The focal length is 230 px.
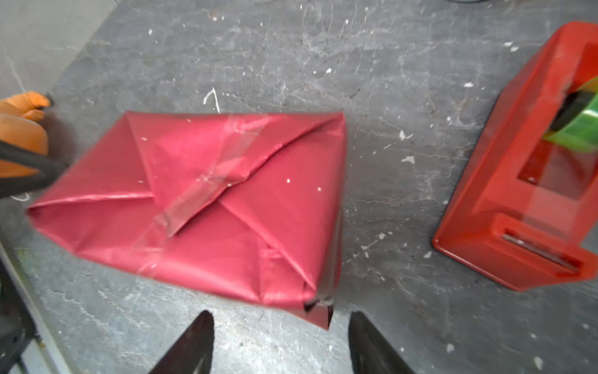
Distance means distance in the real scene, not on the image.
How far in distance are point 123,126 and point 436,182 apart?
0.241 m

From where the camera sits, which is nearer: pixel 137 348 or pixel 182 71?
pixel 137 348

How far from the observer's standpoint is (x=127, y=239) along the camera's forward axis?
0.091m

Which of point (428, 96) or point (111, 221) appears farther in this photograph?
point (428, 96)

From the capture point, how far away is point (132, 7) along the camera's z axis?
41.3 centimetres

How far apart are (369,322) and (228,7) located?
428 mm

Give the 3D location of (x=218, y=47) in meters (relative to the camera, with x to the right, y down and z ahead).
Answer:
(-0.119, -0.191, 0.325)

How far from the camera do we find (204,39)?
337 millimetres

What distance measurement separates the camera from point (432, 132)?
0.224 metres

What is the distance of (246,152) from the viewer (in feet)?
0.308

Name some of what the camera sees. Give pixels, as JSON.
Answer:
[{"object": "clear tape strip", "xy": [200, 197]}]

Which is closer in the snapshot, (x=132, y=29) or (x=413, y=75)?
(x=413, y=75)

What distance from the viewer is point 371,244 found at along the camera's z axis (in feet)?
0.665

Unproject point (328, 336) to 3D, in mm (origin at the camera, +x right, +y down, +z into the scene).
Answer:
(23, 117, 187)

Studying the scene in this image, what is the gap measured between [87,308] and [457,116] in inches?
17.23

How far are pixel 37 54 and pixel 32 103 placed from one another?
0.439 feet

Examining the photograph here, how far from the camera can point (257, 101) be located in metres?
0.279

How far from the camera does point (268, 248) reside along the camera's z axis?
7.9 cm
